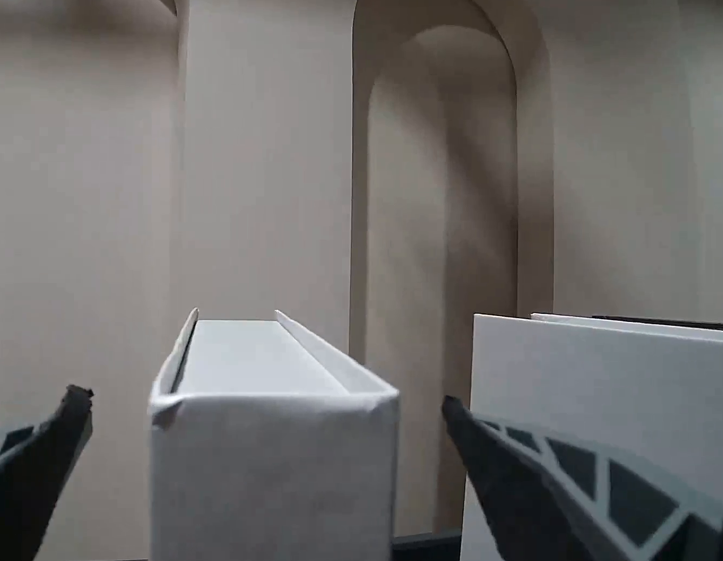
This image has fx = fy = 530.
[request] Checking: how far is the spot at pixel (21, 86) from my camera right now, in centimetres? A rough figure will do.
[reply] around 130 centimetres
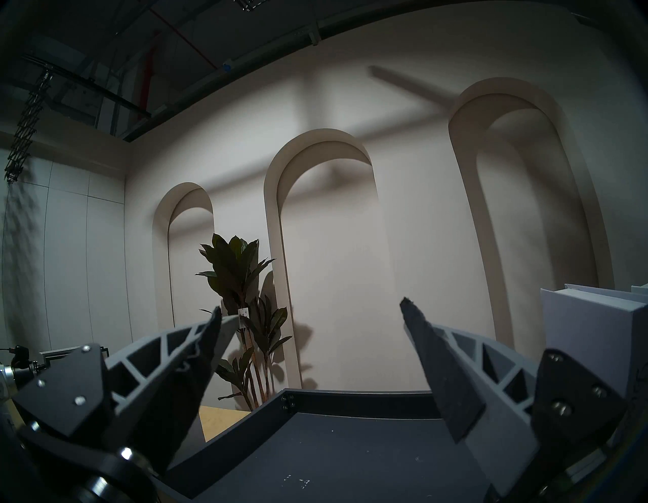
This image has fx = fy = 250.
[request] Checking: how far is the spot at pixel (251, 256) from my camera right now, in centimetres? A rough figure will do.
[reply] around 159 centimetres
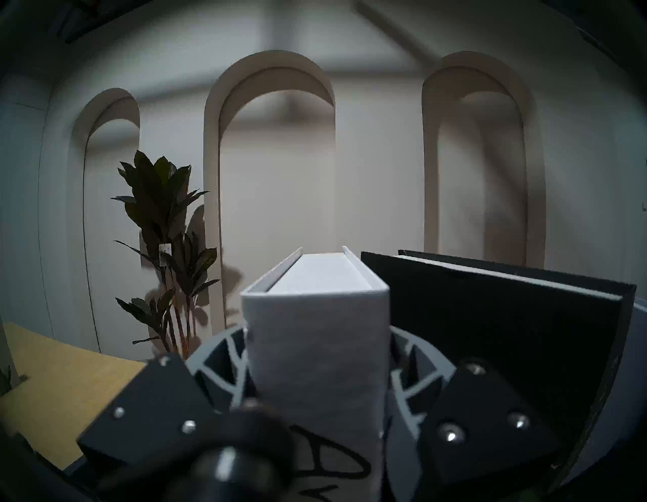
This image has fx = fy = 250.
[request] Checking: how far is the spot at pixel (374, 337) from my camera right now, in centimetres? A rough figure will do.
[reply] around 8 centimetres
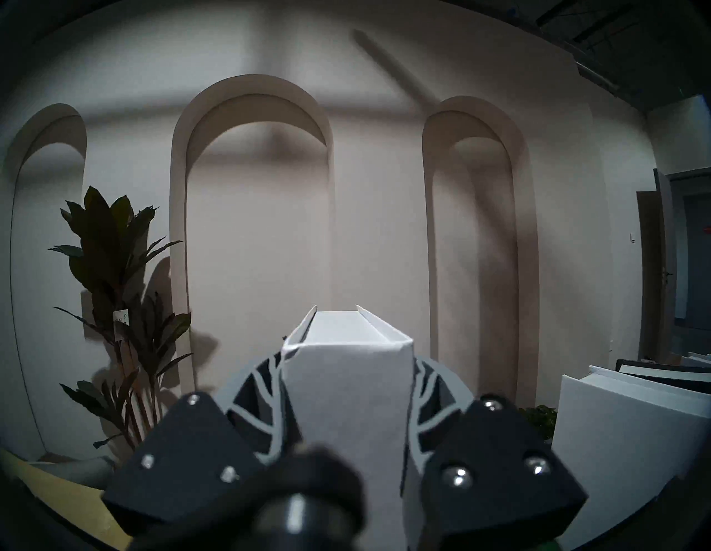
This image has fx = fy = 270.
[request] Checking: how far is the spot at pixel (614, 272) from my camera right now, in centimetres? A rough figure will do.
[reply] around 206 centimetres
